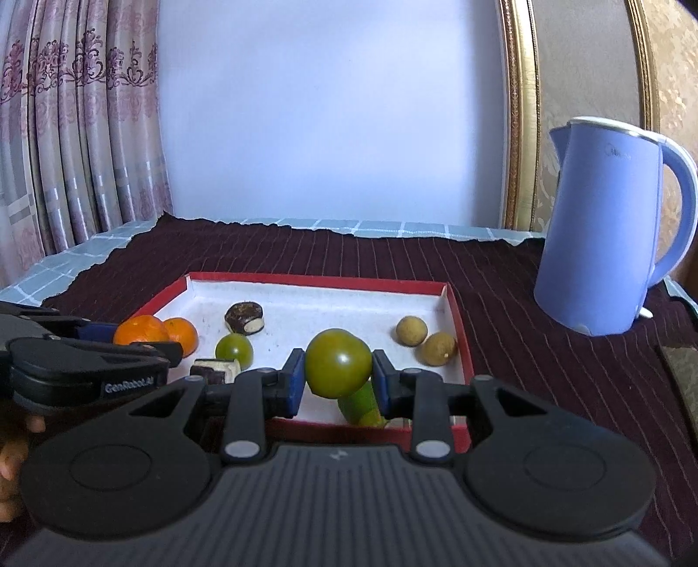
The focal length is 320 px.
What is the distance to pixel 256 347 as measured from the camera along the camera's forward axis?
0.296 meters

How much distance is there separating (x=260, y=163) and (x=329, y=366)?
968 mm

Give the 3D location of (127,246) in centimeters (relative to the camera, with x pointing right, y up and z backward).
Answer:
(-46.4, 6.8, -59.9)

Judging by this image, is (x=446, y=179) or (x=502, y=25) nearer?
(x=502, y=25)

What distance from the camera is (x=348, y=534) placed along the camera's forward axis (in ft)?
0.121

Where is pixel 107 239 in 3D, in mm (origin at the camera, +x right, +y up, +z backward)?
(-613, 102, -693)

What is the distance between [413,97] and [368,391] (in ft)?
2.527

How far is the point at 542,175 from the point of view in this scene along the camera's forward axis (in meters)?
0.599

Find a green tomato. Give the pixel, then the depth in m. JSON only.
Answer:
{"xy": [338, 363], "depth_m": 0.125}

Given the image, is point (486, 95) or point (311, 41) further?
point (311, 41)

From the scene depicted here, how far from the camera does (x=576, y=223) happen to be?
26.8 centimetres

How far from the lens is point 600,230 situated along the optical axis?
0.244m

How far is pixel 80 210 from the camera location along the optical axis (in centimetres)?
76.7

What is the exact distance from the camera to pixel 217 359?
0.773ft

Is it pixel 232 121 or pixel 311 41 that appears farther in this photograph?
pixel 232 121

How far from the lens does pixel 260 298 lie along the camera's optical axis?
0.369m

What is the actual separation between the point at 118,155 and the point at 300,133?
2.331 feet

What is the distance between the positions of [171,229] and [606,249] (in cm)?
81.0

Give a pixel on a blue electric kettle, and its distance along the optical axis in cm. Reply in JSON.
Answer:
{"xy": [607, 231], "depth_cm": 23.9}

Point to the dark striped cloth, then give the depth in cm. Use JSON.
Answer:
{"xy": [545, 349], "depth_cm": 26.1}
